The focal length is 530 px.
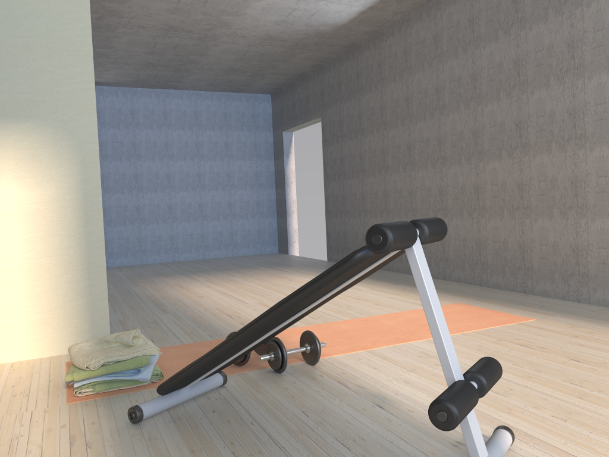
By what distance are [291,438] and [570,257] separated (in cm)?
296

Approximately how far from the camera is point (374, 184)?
20.7 feet

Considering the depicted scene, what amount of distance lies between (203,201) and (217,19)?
12.4 feet

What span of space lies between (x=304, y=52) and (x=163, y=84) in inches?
101

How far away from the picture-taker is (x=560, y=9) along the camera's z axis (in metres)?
3.88

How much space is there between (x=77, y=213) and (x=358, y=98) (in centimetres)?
427

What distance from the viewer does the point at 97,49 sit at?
20.5 feet

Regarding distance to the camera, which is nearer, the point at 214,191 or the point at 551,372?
the point at 551,372

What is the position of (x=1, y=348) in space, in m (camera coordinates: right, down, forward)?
(-1.70, 0.67, 2.95)

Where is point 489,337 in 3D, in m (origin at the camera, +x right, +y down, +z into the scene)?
(1.07, 0.63, 3.05)

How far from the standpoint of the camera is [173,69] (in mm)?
7276

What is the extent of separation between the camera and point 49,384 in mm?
2546

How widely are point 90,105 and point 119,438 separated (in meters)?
2.02

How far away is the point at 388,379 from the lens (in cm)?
240

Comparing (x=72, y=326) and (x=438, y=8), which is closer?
(x=72, y=326)

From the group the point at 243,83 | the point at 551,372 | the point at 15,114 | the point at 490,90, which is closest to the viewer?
the point at 551,372

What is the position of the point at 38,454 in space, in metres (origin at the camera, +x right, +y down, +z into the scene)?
(-0.91, 0.77, 1.80)

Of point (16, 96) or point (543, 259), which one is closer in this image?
point (16, 96)

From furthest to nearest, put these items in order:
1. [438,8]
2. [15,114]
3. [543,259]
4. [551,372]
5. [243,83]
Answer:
[243,83] > [438,8] > [543,259] > [15,114] > [551,372]

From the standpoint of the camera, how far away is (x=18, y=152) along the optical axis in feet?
9.74

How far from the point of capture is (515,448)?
1689 mm

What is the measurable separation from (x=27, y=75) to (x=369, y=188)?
165 inches

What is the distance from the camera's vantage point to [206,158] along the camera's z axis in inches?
344
